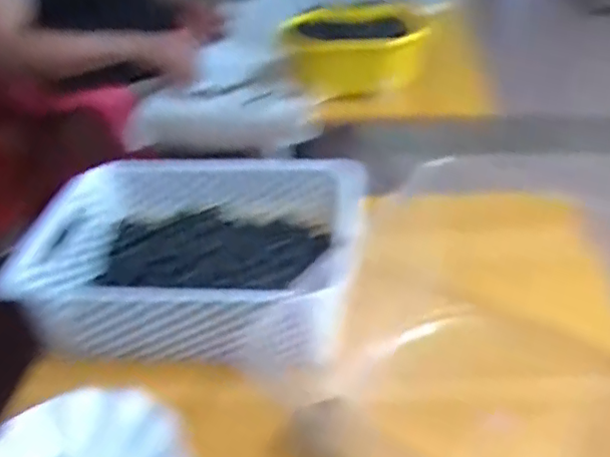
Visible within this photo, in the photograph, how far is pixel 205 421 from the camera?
1.676 feet

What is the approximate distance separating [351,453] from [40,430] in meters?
0.267

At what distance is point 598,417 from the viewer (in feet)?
1.754

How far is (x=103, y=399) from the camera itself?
21.19 inches

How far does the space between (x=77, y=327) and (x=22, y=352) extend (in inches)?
2.62

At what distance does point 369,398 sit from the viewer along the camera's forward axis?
50.2 centimetres

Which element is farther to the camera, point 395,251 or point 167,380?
point 395,251

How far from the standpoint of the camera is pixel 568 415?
0.538 meters

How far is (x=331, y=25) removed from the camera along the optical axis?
3.344 feet

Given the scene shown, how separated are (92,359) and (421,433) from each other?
31.4 centimetres

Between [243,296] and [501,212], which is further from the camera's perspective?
[501,212]

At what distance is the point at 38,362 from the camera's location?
1.830 ft

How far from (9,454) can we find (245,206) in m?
0.333

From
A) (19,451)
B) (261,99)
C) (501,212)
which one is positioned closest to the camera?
(19,451)

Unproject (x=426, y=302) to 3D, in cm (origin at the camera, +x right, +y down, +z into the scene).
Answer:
(14.0, 8.5, 66.0)

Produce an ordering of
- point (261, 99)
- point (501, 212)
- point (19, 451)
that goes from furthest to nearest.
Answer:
1. point (261, 99)
2. point (501, 212)
3. point (19, 451)

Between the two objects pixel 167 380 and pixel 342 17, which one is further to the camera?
pixel 342 17

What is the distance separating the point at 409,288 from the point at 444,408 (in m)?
0.165

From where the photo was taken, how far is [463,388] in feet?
1.770

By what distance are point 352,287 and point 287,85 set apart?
48.1 cm

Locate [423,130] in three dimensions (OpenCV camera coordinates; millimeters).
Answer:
(279, -229, 1349)

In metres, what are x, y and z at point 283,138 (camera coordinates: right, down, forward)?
(-0.038, -0.159, 1.030)

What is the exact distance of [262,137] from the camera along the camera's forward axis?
3.365 ft
